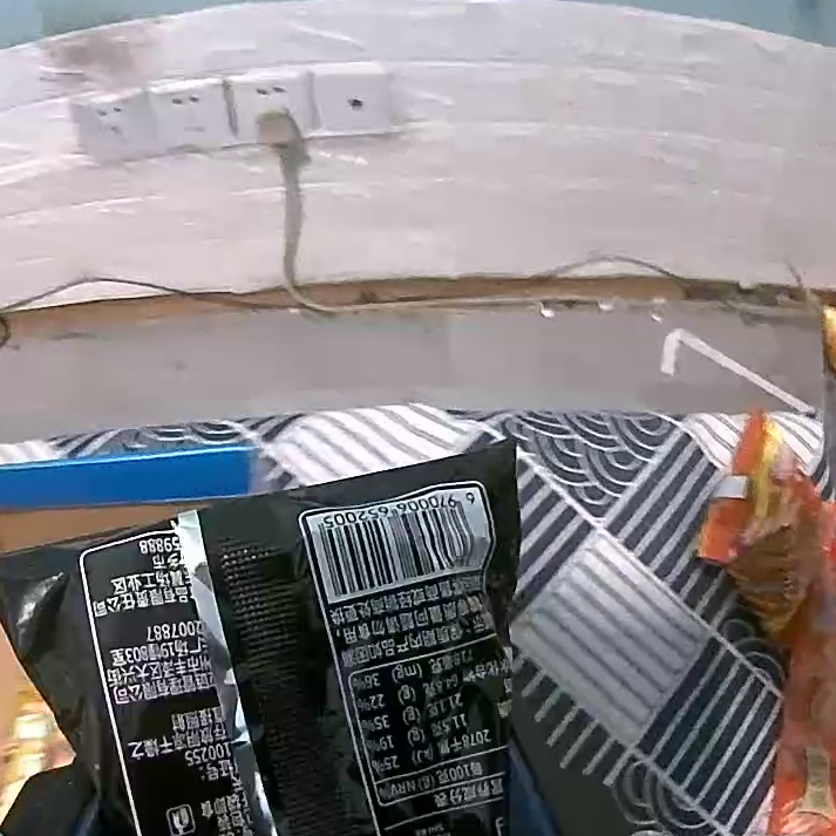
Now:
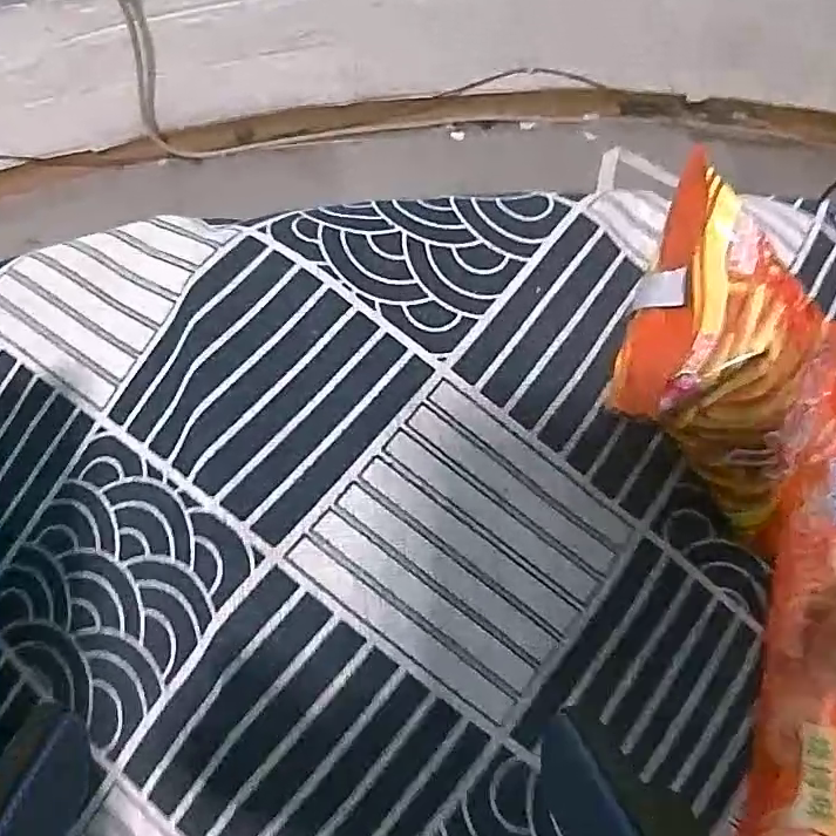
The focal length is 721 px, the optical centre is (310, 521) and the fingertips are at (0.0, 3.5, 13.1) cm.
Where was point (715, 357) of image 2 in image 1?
[761, 528]
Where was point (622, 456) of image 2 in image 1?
[700, 586]
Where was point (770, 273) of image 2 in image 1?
[795, 480]
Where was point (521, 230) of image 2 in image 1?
[647, 440]
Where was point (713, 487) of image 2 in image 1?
[754, 605]
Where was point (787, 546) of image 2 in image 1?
[797, 642]
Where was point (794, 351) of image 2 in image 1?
[806, 524]
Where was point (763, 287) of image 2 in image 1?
[790, 489]
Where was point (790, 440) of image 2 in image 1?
[802, 576]
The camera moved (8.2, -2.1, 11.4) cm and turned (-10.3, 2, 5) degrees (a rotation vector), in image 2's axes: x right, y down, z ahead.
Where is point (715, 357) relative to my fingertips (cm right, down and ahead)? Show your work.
Same point in image 1: (761, 528)
Lens distortion: too large to triangulate
Depth ≈ 14.6 cm
Right of the camera ≈ 9.5 cm
Down from the camera ≈ -3.8 cm
From the fingertips = (right, down, depth) − fingertips = (9.5, -3.8, 14.6) − (0.0, 3.5, 13.1) = (9.5, -7.3, 1.5) cm
Would the fingertips close on that exact spot? no
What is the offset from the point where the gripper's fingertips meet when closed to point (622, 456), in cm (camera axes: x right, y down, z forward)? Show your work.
Same point in image 1: (700, 586)
Lens distortion: too large to triangulate
Depth ≈ 19.5 cm
Right of the camera ≈ 9.0 cm
Down from the camera ≈ -1.9 cm
From the fingertips = (right, down, depth) − fingertips = (9.0, -1.9, 19.5) − (0.0, 3.5, 13.1) = (9.0, -5.4, 6.4) cm
Would the fingertips close on that exact spot? no
